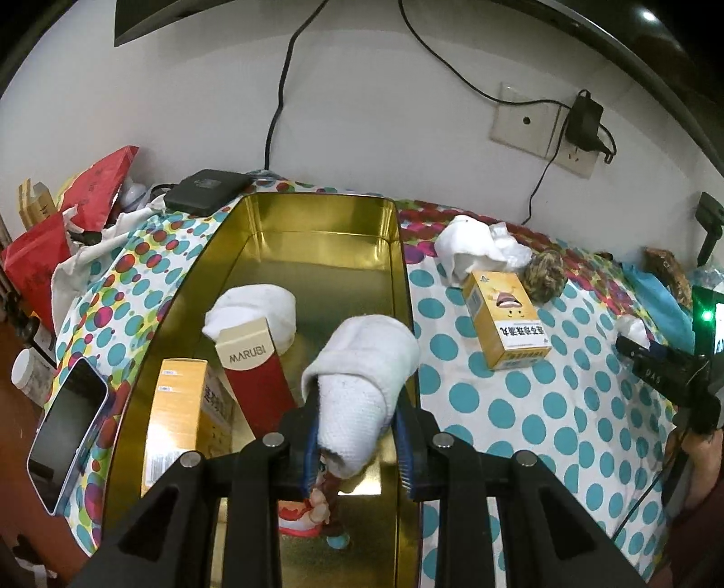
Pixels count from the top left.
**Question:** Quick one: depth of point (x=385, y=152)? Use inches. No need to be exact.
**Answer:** approximately 13 in

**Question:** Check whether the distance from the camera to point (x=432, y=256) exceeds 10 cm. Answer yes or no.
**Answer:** yes

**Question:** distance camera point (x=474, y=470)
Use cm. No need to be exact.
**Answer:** approximately 6 cm

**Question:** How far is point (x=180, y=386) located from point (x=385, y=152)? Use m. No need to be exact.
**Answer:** approximately 0.36 m

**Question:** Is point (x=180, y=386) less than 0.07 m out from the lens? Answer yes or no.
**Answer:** no

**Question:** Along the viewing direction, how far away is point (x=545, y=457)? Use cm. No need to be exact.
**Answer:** approximately 15 cm

